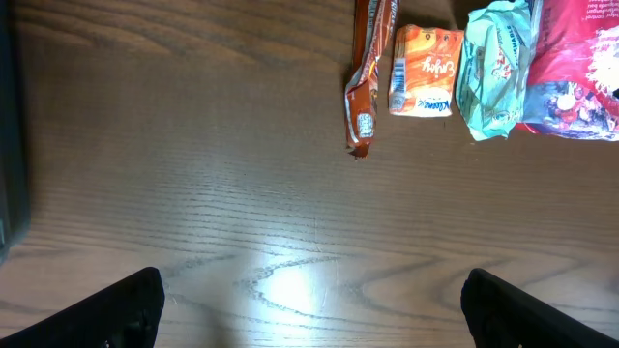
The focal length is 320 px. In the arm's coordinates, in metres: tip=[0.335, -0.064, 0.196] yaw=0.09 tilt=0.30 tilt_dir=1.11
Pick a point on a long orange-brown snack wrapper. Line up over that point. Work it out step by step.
Long orange-brown snack wrapper: at (362, 91)
Spot straight below the gripper: (275, 166)
Gap right in the image ≈ 0.068 m
Gap up in the image ≈ 0.068 m
Image right, in the arm's axes = (cos(yaw), sin(yaw)) = (cos(0.09), sin(0.09)) = (0.996, 0.090)
Image up, in the arm's axes = (-sin(yaw), cos(yaw)) = (-0.090, 0.996)
Move = gap right × image right + gap up × image up = 0.068 × (0.996, 0.090) + 0.068 × (-0.090, 0.996) = (0.062, 0.074) m
Goal = tip + move = (0.335, -0.064) + (0.062, 0.074) = (0.397, 0.010) m
Distance to move = √(0.062² + 0.074²) = 0.097 m
Lined up already (within 0.02 m)? 0.097 ≥ 0.02, so no
